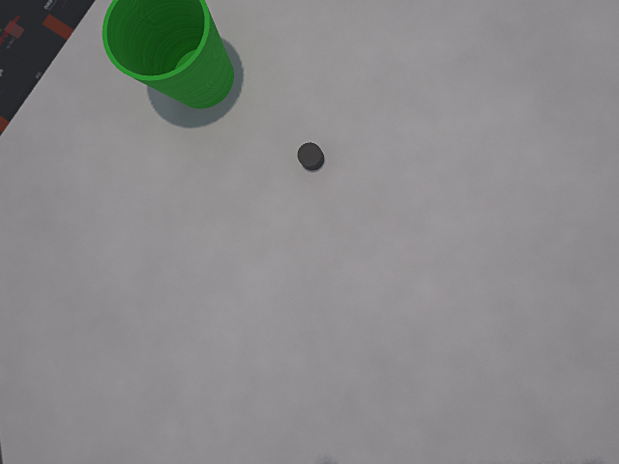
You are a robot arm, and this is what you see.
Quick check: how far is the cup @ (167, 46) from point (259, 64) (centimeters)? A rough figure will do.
I get 6 cm.
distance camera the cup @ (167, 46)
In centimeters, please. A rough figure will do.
40 cm.
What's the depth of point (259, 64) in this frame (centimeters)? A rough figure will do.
41 cm from the camera.
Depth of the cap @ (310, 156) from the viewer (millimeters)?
Around 381 mm.
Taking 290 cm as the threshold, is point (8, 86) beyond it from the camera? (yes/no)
No.
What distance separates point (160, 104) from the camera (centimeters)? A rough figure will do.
Somewhere near 42 cm.
